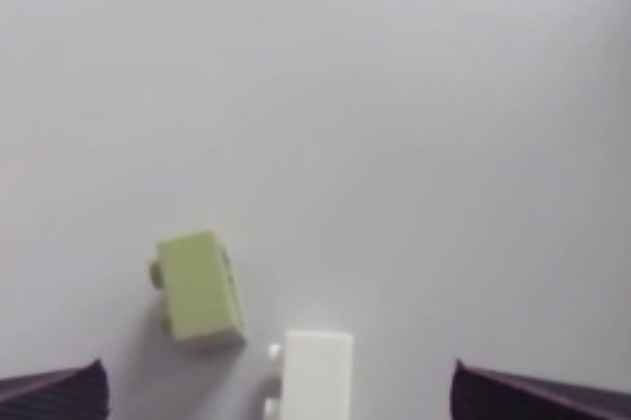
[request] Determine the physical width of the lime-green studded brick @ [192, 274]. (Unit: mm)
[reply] ~21 mm
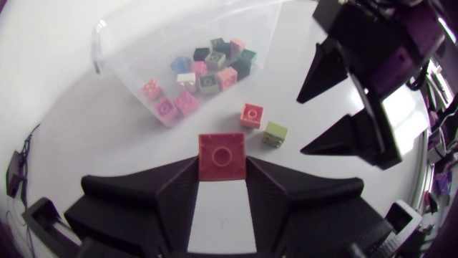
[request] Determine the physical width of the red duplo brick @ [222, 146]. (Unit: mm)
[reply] ~30 mm
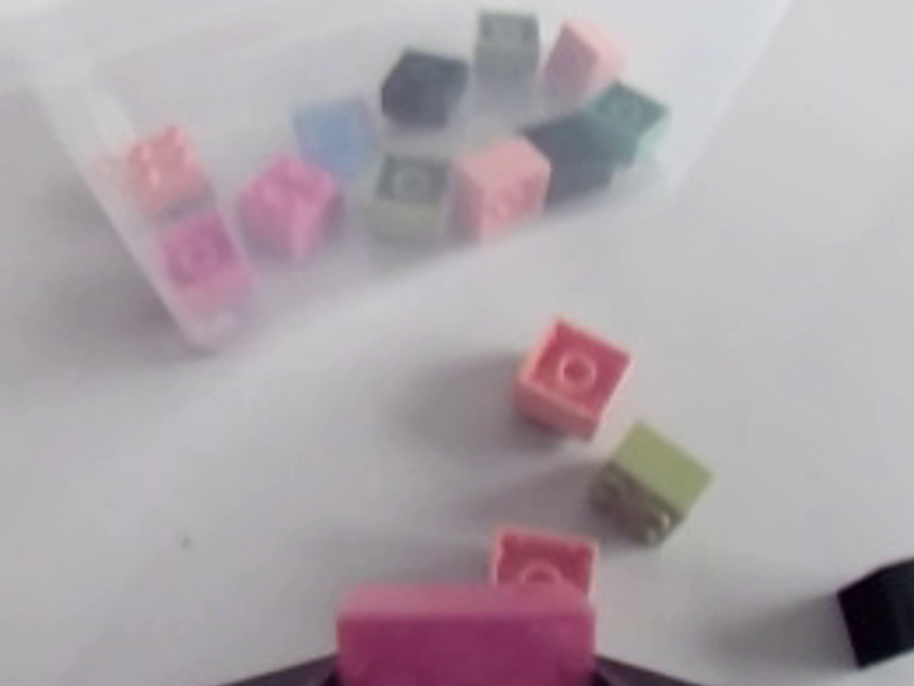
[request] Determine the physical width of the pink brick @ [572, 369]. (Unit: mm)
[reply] ~33 mm
